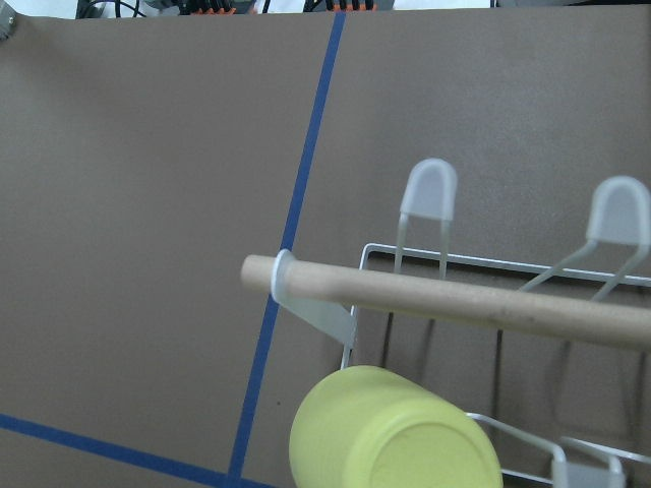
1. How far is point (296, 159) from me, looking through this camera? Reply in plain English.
Point (296, 159) lies at roughly 15.4 in from the camera.
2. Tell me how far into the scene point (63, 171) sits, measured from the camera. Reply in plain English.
Relative to the camera, point (63, 171) sits at a depth of 17.5 in.
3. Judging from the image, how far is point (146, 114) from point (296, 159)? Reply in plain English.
Measured point to point, point (146, 114) and point (296, 159) are 6.4 in apart.
